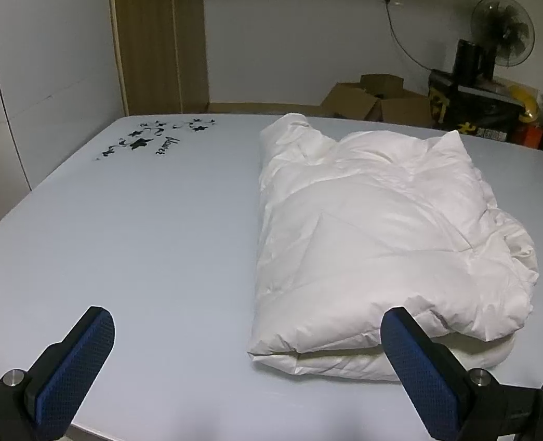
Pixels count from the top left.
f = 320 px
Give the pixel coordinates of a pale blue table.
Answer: (129, 241)
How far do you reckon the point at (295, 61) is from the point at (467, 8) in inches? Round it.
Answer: 51 inches.
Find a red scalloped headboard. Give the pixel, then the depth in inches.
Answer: Red scalloped headboard not found.
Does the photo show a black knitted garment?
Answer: No.
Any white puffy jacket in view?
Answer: Yes.
